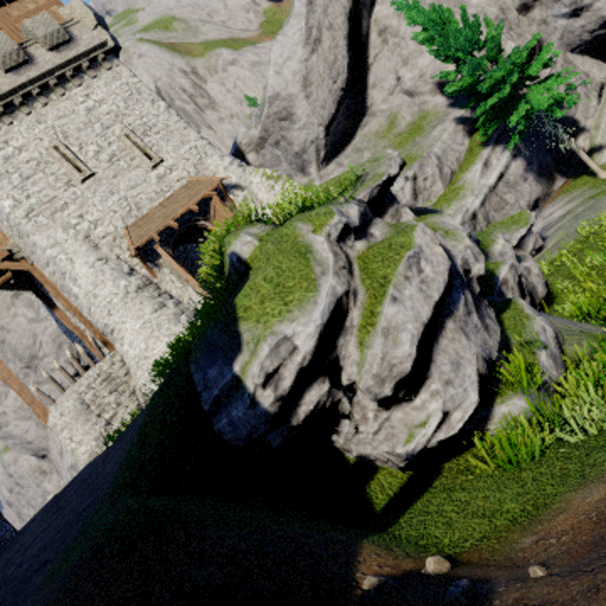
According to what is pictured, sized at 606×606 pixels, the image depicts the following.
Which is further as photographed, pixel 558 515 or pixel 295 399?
pixel 295 399

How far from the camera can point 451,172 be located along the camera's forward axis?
29464 millimetres

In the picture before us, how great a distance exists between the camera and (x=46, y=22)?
24.1m

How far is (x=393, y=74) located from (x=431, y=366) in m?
29.7

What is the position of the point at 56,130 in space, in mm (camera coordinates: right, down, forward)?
(-11575, -8105, 23432)

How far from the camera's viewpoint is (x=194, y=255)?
31.5 metres

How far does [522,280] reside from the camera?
16.5m

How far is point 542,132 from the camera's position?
1174 inches

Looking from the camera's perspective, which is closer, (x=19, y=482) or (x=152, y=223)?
(x=152, y=223)

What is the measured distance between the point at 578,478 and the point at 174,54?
57.8 metres

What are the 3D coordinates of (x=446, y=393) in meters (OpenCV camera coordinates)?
(2.23, 1.37, 9.07)

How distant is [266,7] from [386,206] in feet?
184

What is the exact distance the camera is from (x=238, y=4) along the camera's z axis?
61.4 metres

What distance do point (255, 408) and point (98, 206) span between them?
17.6 metres

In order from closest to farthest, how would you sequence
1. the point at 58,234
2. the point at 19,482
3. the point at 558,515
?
the point at 558,515, the point at 58,234, the point at 19,482

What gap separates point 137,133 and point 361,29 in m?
17.3

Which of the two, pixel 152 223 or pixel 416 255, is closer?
pixel 416 255

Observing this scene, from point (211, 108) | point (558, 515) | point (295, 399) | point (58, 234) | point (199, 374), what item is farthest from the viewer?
point (211, 108)

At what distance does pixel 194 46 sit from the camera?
56.0 metres

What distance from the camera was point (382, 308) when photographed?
894 cm

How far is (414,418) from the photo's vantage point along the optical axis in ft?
30.1

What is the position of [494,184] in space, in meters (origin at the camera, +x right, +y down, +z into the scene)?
(9.67, -6.24, 28.44)

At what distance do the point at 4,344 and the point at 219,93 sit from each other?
33.6m
